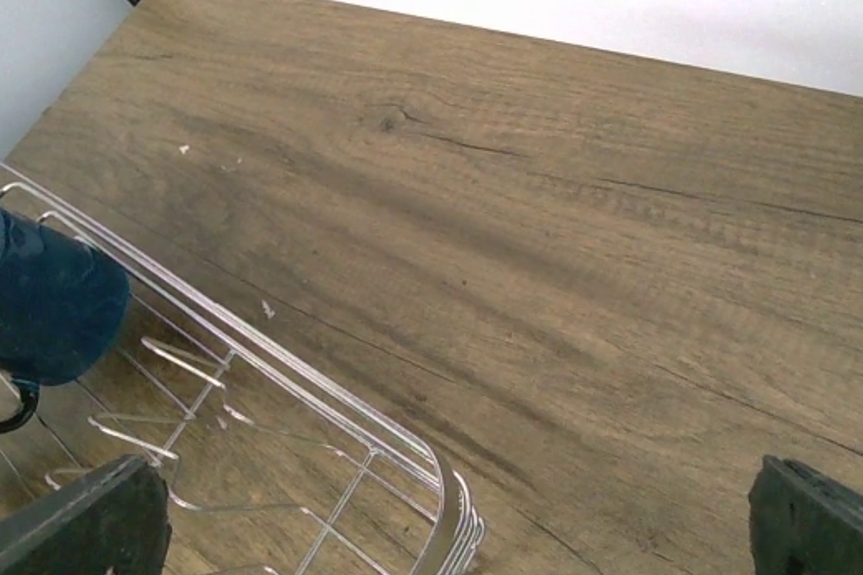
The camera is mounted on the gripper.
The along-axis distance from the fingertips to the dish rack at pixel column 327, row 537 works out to 156 millimetres.
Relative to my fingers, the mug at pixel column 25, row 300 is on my left.
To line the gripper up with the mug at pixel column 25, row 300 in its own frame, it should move 238 millimetres to the left and 97 millimetres down.
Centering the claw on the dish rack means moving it 63 millimetres to the left and 183 millimetres down.
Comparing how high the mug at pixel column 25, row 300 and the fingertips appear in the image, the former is higher.
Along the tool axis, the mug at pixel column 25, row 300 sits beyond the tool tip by 237 millimetres.
